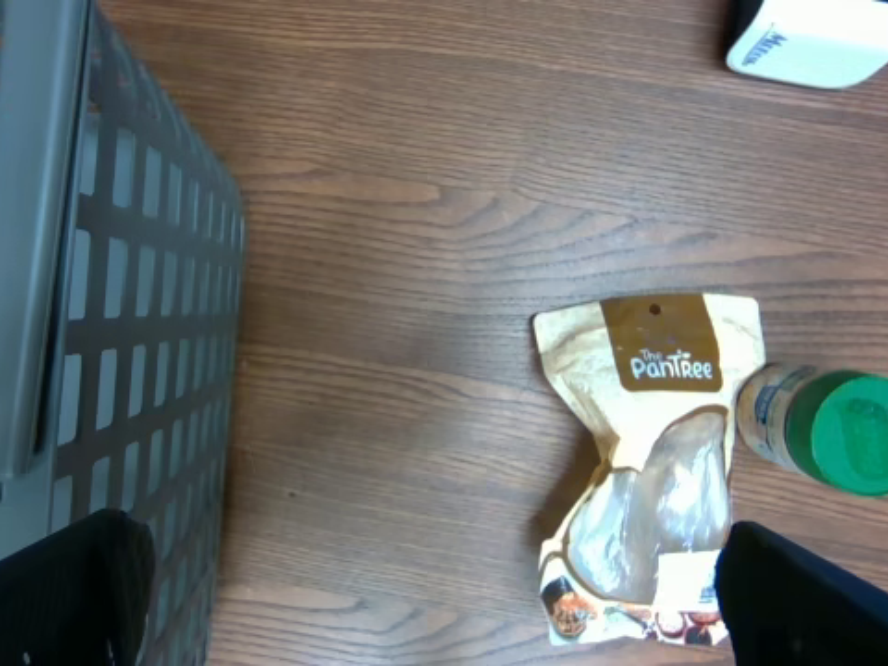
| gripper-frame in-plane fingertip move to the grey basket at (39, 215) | Left by 82 millimeters and up by 39 millimeters |
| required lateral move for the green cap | Right |
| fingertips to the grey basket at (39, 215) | 105 millimeters |
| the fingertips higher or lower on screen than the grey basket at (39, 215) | Lower |
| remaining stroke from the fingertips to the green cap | 194 millimeters |
